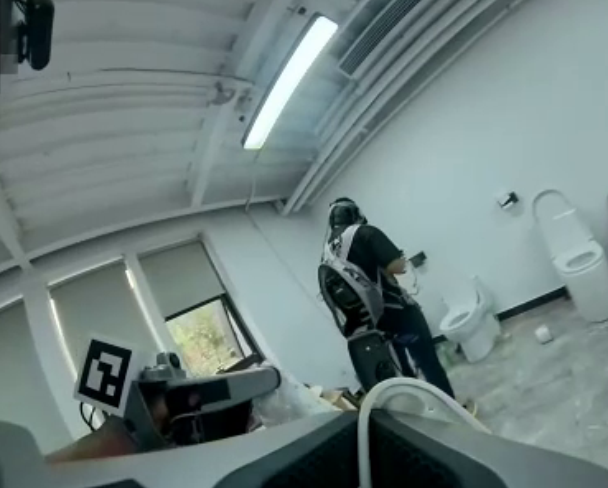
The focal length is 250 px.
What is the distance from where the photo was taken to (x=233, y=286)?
9.678 ft

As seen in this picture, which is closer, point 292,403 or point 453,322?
point 292,403

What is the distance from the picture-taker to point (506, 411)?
94.0 cm

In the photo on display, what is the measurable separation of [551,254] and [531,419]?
1.435 meters

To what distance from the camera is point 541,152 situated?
1.599 metres

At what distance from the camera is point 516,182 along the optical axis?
5.958 feet

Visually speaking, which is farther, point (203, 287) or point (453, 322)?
point (203, 287)

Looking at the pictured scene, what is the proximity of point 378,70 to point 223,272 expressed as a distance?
8.921ft

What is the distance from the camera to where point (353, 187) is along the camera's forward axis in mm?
3278

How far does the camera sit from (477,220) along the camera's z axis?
216.7cm

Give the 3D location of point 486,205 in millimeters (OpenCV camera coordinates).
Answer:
(1777, -456, 2069)

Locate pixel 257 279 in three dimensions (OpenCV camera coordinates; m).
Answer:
(-0.580, 0.430, 3.130)

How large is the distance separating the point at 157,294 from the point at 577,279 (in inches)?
150.66

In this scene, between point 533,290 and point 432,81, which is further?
point 432,81

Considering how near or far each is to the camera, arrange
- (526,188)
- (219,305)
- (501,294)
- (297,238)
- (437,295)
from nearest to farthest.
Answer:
(526,188)
(501,294)
(437,295)
(219,305)
(297,238)

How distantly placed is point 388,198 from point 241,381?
299.4cm

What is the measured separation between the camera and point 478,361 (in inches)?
65.63

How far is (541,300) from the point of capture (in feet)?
5.686

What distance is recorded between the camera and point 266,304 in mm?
2999

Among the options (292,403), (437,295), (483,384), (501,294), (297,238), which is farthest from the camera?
(297,238)

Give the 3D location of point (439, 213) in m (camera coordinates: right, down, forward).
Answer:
(1.449, -0.377, 2.474)

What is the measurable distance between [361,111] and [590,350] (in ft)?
9.369

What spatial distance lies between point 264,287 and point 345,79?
2.552 meters
